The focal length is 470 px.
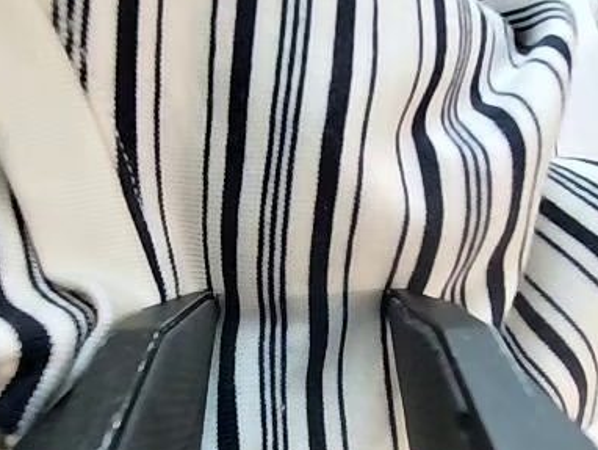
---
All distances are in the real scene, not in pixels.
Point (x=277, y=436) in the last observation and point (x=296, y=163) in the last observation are 0.056 m apart.
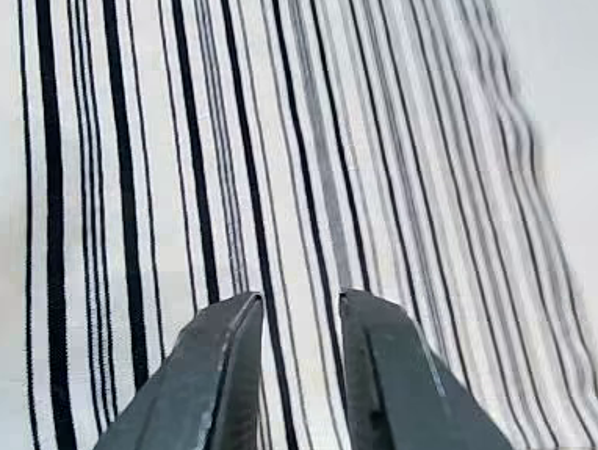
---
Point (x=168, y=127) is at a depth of 0.167 m.
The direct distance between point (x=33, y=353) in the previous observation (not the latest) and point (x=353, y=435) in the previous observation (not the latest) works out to 0.063 m.
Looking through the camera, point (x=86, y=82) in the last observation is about 0.158 m away.
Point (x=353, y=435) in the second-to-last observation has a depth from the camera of 0.097 m.
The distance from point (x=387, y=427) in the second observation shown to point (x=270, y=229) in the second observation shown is 0.119 m.
